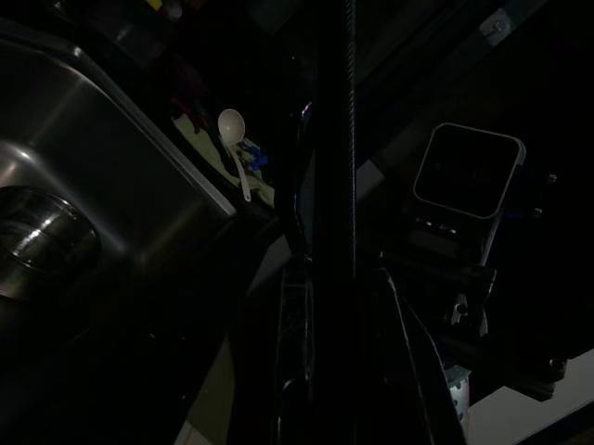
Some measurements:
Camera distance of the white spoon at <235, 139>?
83.1 cm.
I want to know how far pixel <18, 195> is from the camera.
50.0 cm.
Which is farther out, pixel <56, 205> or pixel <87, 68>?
Pixel <87, 68>.
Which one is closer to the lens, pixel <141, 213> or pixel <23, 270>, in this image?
Pixel <23, 270>.
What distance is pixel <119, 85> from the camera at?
62.2 cm.
